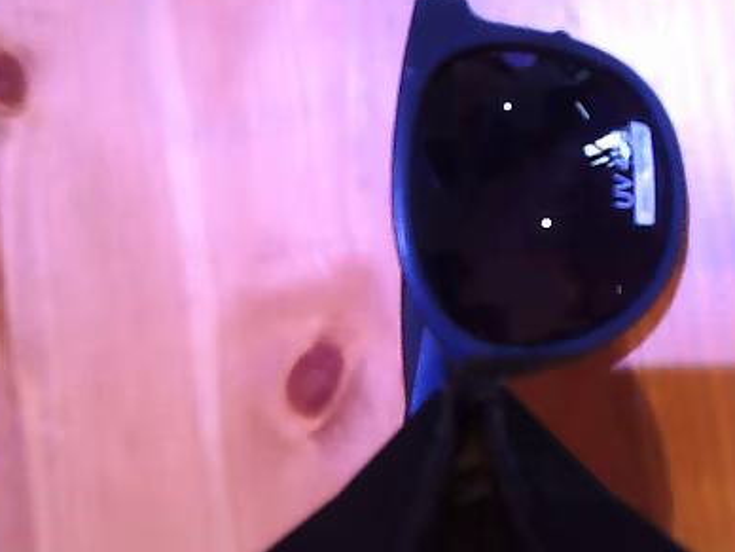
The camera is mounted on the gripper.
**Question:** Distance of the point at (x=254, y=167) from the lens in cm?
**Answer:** I'd estimate 18.4 centimeters.

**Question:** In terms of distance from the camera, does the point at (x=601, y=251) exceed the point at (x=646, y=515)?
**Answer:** no

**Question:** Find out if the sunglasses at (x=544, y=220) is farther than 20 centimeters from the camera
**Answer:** no

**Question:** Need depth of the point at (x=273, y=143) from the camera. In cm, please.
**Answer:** 18.2 centimeters, roughly.

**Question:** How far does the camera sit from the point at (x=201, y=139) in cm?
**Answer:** The camera is 18.9 centimeters from the point at (x=201, y=139).

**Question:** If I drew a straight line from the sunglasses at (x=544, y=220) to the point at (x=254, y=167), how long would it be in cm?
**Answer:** Just about 7.2 centimeters.

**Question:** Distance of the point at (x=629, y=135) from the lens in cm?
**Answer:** It's roughly 13.9 centimeters from the lens.

